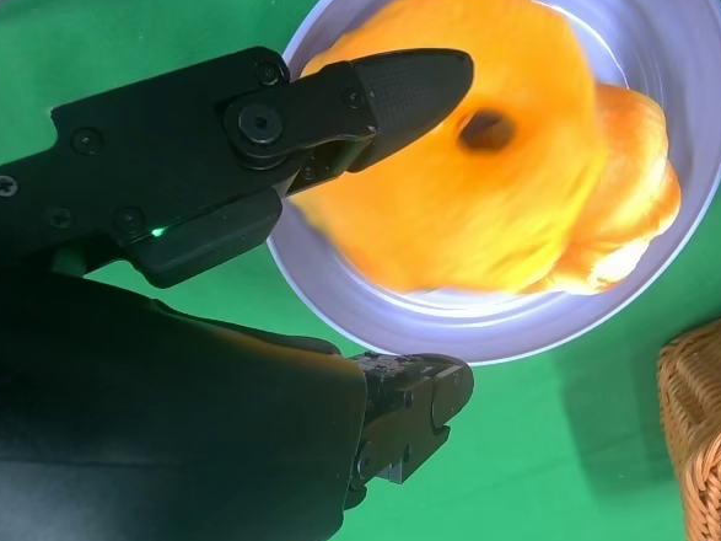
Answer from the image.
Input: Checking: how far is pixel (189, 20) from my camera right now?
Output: 7.1 inches
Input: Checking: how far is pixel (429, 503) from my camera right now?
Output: 13.2 inches
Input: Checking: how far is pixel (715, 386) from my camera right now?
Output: 9.0 inches
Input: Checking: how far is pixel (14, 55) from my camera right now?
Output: 7.1 inches
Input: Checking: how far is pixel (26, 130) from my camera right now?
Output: 7.7 inches
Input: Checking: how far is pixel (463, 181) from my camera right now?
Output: 5.9 inches
